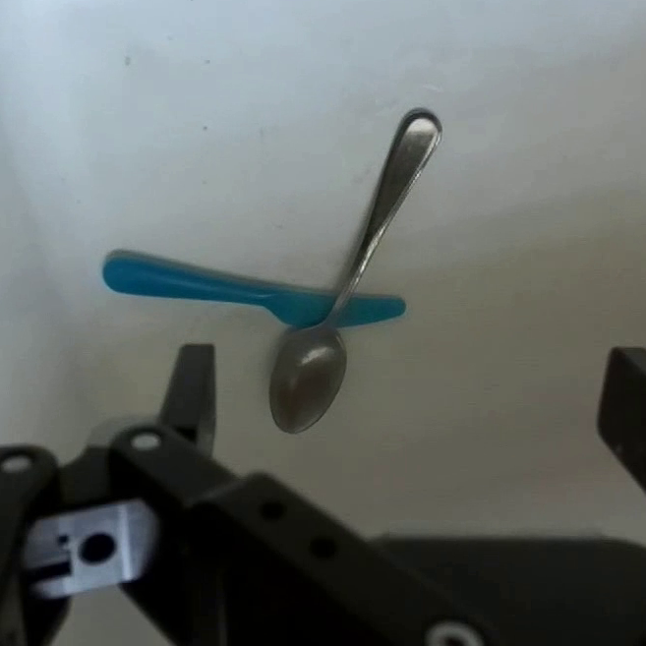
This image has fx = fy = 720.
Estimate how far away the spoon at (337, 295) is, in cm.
40.7
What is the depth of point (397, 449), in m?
0.448
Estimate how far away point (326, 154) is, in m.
0.393
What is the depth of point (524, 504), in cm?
46.3
